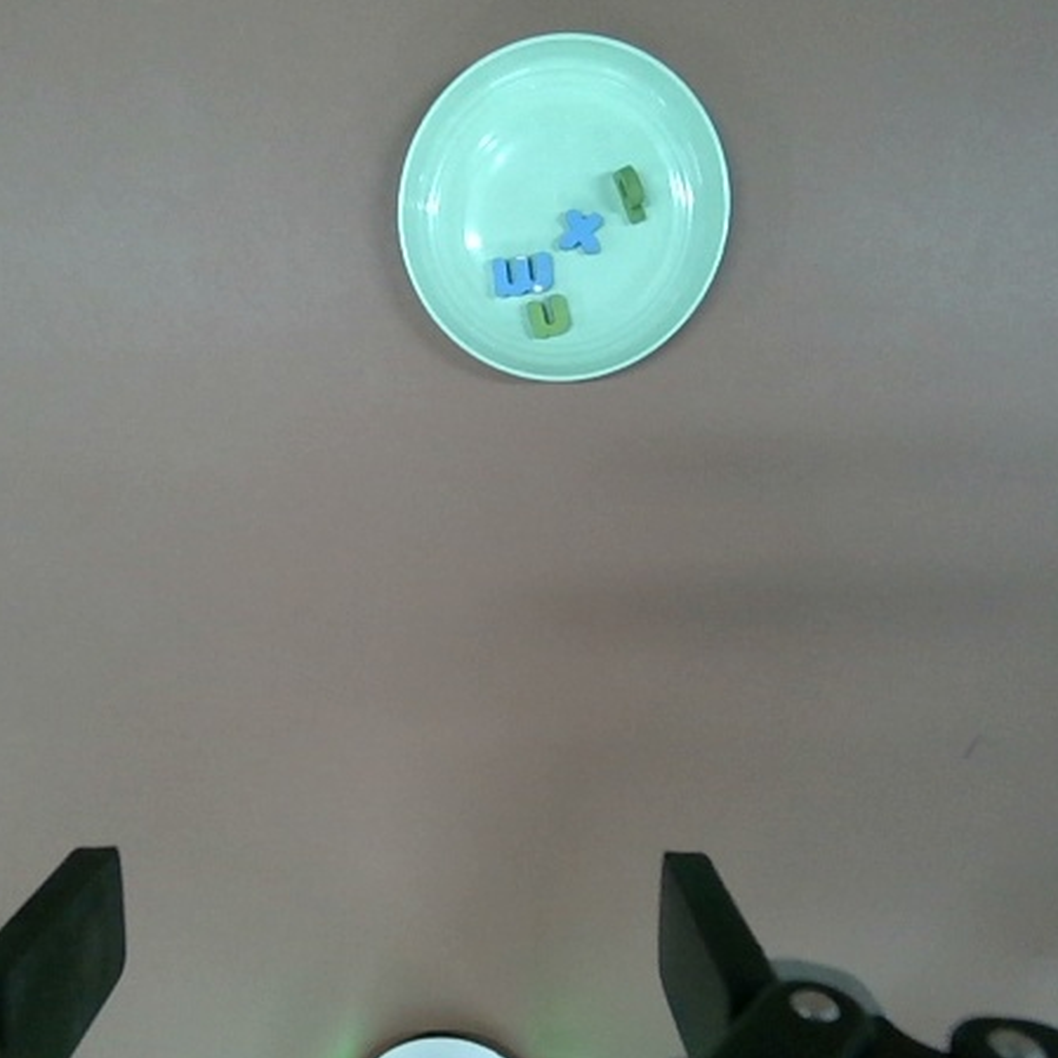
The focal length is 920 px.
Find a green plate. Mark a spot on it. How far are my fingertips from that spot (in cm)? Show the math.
Where the fingertips would meet: pixel (390, 904), depth ≈ 16.4 cm
Green plate: pixel (521, 142), depth ≈ 56.2 cm
Ahead = object depth - fingertip depth = 56.2 - 16.4 = 39.8 cm
Right of the fingertips ≈ 5.6 cm
Down from the fingertips ≈ -32.0 cm
Straight-line distance = √(ahead² + right² + down²) = √(39.8² + 5.6² + (-32.0)²) = 51.4 cm
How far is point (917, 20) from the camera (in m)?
0.544
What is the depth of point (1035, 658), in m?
0.635
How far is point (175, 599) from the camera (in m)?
0.643
